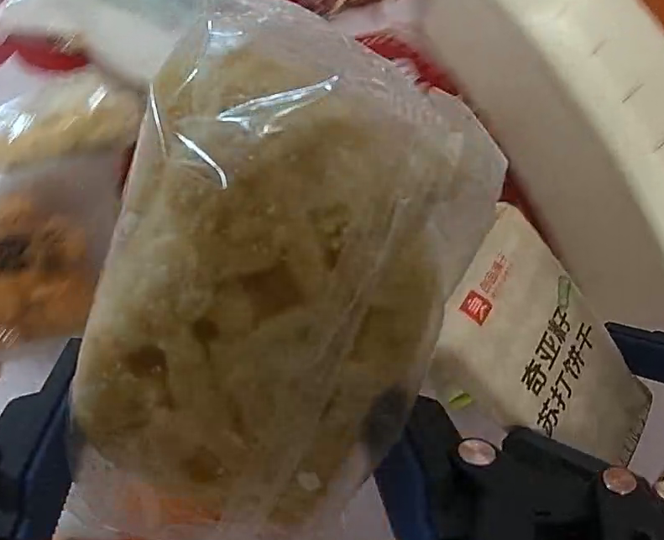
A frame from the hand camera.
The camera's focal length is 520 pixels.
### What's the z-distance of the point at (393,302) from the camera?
8.4 cm from the camera.

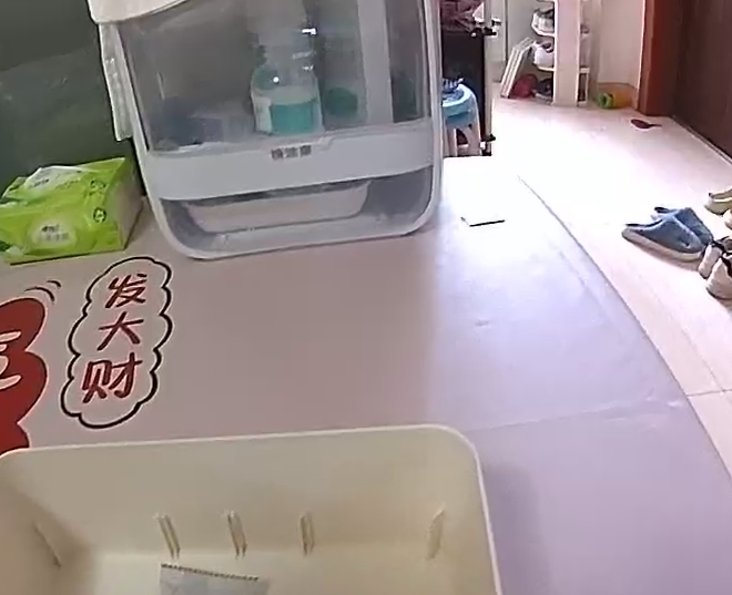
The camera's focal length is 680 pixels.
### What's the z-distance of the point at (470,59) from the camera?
219.6 cm from the camera.

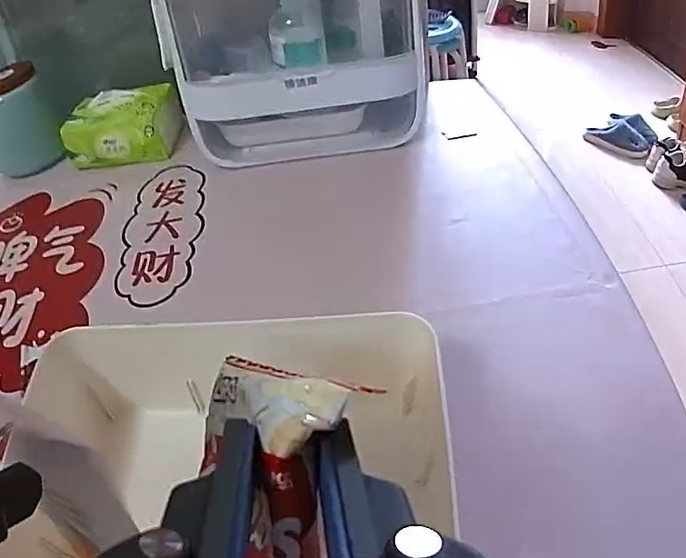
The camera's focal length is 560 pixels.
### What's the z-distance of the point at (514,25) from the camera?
279.5 cm from the camera.

